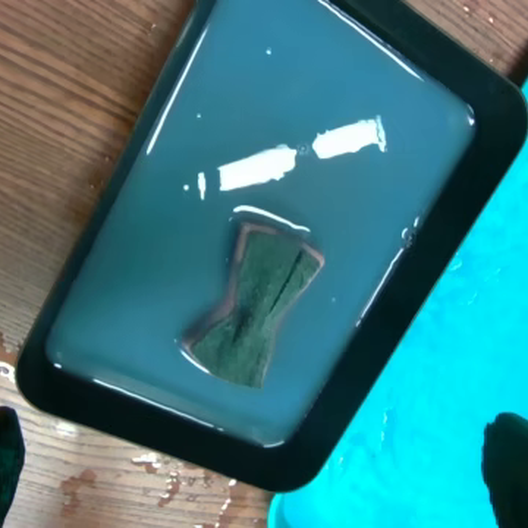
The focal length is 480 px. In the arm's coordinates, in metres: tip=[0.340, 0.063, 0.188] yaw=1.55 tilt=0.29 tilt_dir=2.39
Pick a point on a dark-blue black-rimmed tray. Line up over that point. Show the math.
Dark-blue black-rimmed tray: pixel (267, 220)
Spot straight below the gripper: (188, 246)
Error right in the image ≈ 0.046 m
Error up in the image ≈ 0.014 m
Image right, in the arm's axes = (cos(yaw), sin(yaw)) = (cos(1.55), sin(1.55)) = (0.021, 1.000)
Image up, in the arm's axes = (-sin(yaw), cos(yaw)) = (-1.000, 0.021)
Move = error right × image right + error up × image up = 0.046 × (0.021, 1.000) + 0.014 × (-1.000, 0.021) = (-0.013, 0.046) m
New position = tip + move = (0.340, 0.063) + (-0.013, 0.046) = (0.327, 0.109) m
Distance to move = √((-0.013)² + 0.046²) = 0.048 m
Lined up already (within 0.02 m)? 0.048 ≥ 0.02, so no
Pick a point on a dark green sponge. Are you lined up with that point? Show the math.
Dark green sponge: pixel (253, 307)
Spot straight below the gripper: (188, 246)
Error right in the image ≈ 0.035 m
Error up in the image ≈ -0.032 m
Image right, in the arm's axes = (cos(yaw), sin(yaw)) = (cos(1.55), sin(1.55)) = (0.021, 1.000)
Image up, in the arm's axes = (-sin(yaw), cos(yaw)) = (-1.000, 0.021)
Move = error right × image right + error up × image up = 0.035 × (0.021, 1.000) + (-0.032) × (-1.000, 0.021) = (0.033, 0.034) m
New position = tip + move = (0.340, 0.063) + (0.033, 0.034) = (0.373, 0.097) m
Distance to move = √(0.033² + 0.034²) = 0.047 m
Lined up (within 0.02 m)? 0.047 ≥ 0.02, so no
